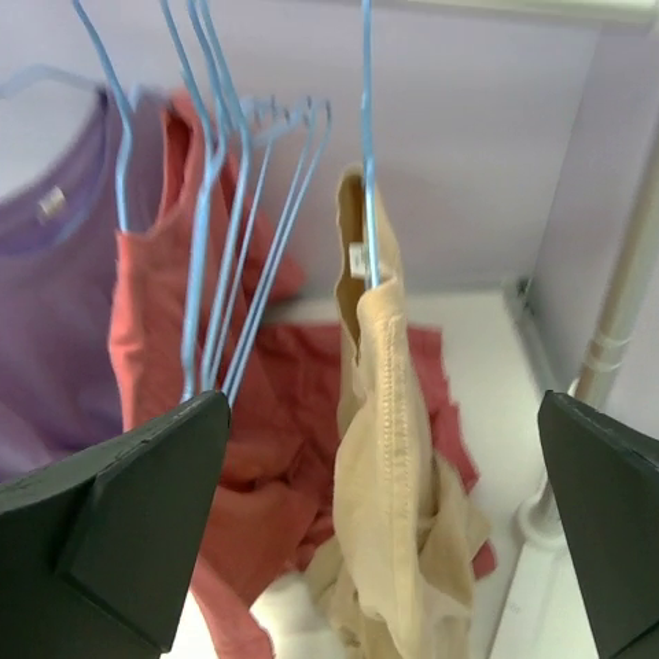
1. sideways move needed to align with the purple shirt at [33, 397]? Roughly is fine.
Left: 291 mm
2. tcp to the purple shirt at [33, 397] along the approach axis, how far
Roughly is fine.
165 mm
